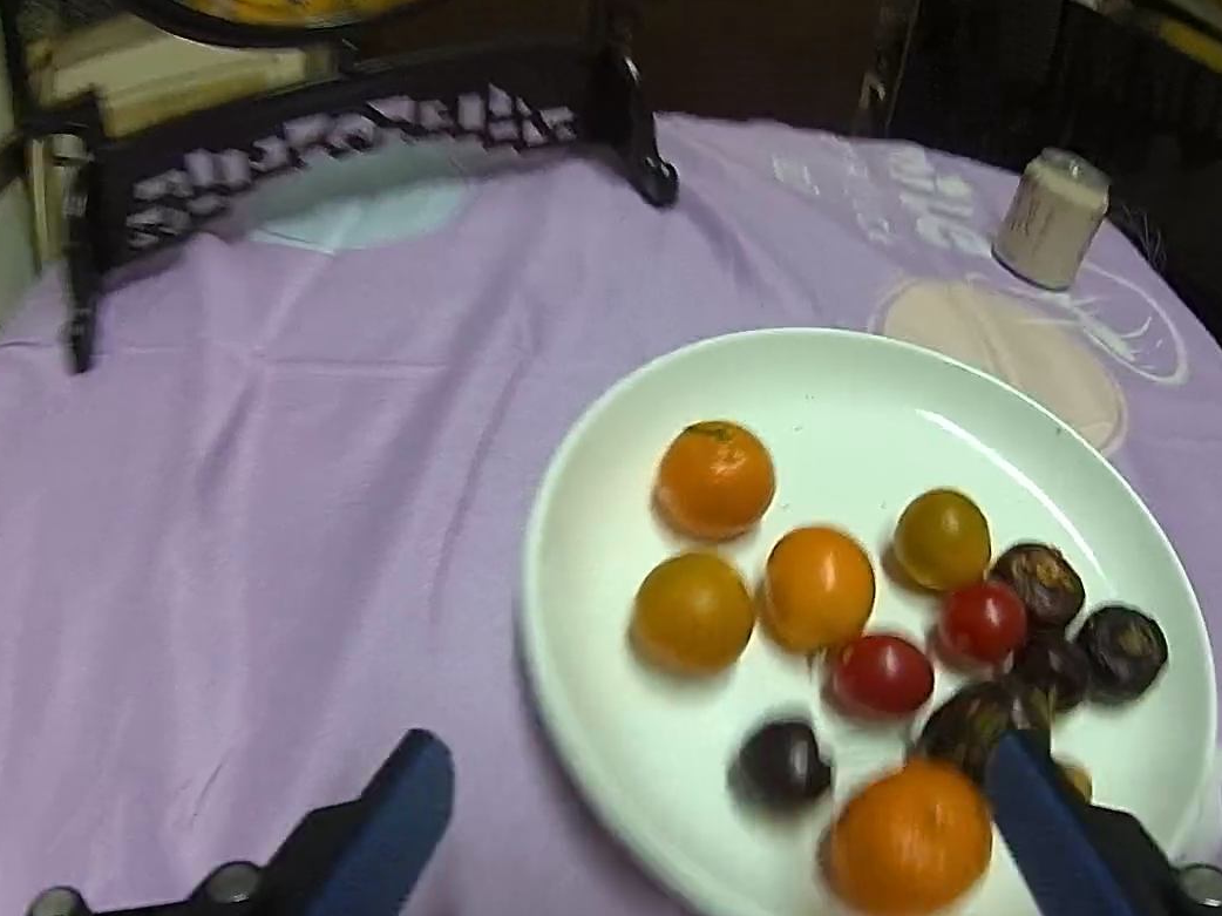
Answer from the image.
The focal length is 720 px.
**Question:** If the dark cherry seen at x=786, y=767 tows the dark fruit seen at x=1125, y=645 behind it, which way is the pair heading in the image, right or left?
**Answer:** left

**Question:** Hooking the red tomato seen at x=982, y=619 and towing it rightward across the picture would take it which way, away from the centre or toward the centre?
**Answer:** away from the centre

**Question:** If the wrist rolled 180 degrees so the camera is upside down, would the dark fruit seen at x=1125, y=645 show up to the left or right of the dark cherry seen at x=786, y=767?
**Answer:** left

